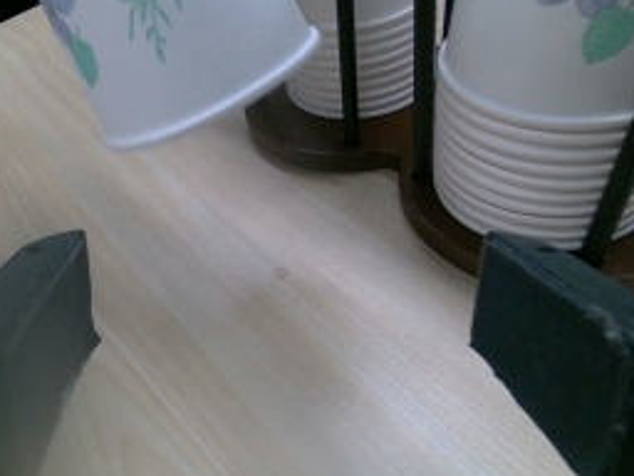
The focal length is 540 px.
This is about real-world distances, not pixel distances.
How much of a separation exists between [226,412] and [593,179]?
5.13 inches

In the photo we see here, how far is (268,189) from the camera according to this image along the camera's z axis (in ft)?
0.796

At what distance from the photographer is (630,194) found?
0.532 feet

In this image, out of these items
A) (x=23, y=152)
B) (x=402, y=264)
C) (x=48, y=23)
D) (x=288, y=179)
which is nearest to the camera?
(x=402, y=264)

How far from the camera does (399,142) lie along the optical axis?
23.6 cm

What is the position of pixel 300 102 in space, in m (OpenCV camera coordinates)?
(-0.008, -0.065, 0.259)

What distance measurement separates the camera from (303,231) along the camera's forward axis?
0.223m

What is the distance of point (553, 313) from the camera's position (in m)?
0.082

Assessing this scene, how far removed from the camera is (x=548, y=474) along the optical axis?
0.508 ft

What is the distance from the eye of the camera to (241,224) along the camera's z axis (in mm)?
230

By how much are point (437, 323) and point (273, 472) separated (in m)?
0.072

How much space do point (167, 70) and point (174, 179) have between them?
0.451 feet

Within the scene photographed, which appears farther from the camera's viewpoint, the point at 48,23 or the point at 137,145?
the point at 48,23

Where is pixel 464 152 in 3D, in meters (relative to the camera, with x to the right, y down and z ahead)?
(0.046, -0.028, 0.182)

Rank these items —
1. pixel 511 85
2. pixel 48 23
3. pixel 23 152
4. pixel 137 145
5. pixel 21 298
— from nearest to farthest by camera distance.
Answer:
1. pixel 21 298
2. pixel 137 145
3. pixel 511 85
4. pixel 23 152
5. pixel 48 23

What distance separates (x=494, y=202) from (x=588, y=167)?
0.095 ft

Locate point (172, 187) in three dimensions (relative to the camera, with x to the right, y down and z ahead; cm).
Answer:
(-7.0, -2.5, 25.3)

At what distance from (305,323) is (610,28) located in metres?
0.122

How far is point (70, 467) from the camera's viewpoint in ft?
0.541

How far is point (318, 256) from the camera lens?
21.4 centimetres

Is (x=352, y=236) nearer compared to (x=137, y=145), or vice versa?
(x=137, y=145)

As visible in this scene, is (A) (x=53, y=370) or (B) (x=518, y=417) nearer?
(A) (x=53, y=370)
